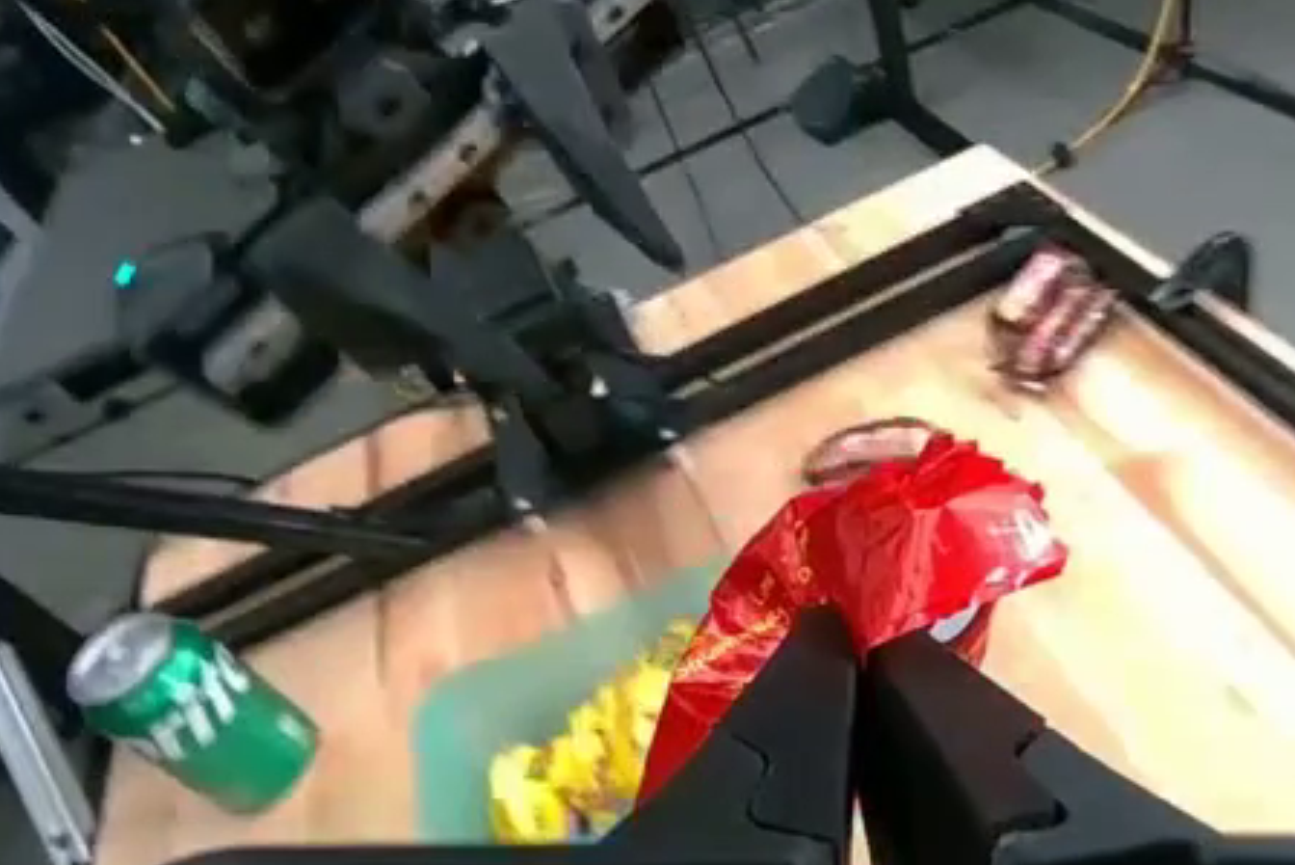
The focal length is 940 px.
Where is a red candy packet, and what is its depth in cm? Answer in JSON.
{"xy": [911, 542], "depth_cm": 10.2}
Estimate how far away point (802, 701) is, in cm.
7.9
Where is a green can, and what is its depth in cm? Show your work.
Location: (171, 701)
Opposite edges: (88, 642), (302, 774)
Size in the image = √((302 - 88)² + (774 - 642)²) = 251 px
True size ≈ 13.1 cm
Distance from the camera = focal length · true size / size in the image = 940 · 13.1 / 251 = 49.1 cm
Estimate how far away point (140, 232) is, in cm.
105.4
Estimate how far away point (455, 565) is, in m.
0.631
